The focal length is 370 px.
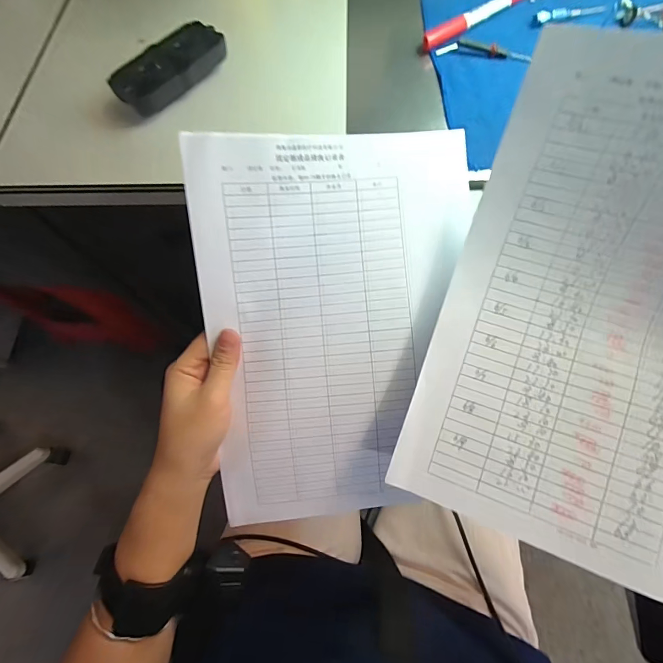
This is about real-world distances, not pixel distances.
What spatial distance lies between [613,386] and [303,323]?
8.23 inches

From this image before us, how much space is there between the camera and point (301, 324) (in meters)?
0.282

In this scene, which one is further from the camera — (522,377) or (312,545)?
(312,545)

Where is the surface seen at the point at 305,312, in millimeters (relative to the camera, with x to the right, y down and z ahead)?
(-20, -14, 283)

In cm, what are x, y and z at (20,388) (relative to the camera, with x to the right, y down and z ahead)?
(-104.7, 19.1, 123.1)

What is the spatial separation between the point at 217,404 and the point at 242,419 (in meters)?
0.028

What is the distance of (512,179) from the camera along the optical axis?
0.234 meters

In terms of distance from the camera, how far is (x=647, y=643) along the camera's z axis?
269 millimetres

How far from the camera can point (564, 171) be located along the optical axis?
8.84 inches

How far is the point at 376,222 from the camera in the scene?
0.929 feet

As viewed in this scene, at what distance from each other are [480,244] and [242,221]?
0.169 m

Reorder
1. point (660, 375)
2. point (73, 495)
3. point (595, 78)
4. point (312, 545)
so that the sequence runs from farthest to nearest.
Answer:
point (73, 495)
point (312, 545)
point (660, 375)
point (595, 78)

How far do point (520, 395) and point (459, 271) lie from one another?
91 mm

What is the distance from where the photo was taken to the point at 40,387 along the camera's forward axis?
1.284 m

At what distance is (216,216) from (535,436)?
262 millimetres

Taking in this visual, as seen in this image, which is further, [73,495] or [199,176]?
[73,495]

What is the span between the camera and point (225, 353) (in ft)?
0.888

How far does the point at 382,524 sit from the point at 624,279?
406 millimetres

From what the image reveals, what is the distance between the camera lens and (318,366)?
0.279m

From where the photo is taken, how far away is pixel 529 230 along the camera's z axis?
24.0 centimetres

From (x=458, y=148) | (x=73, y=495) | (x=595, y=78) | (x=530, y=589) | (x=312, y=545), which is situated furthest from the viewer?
(x=73, y=495)

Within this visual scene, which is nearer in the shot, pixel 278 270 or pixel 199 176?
pixel 199 176

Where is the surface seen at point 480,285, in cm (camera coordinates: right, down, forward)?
(10.2, -3.2, 24.8)
